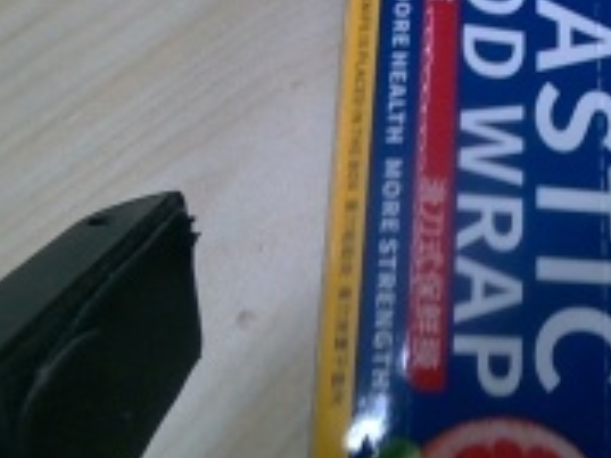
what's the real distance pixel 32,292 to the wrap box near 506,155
My estimate is 6.1 centimeters.
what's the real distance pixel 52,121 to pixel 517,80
My estimate is 10.1 centimeters.
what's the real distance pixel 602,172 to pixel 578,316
My estimate is 2.1 centimeters.
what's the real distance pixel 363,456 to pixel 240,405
My estimate is 6.0 centimeters.
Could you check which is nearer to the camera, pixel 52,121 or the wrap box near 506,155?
That would be the wrap box near 506,155.
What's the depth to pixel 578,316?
9.6 centimeters or so.
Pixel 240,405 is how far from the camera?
That's 15.2 centimeters.
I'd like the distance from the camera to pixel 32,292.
Roughly 7.4 centimeters from the viewpoint.
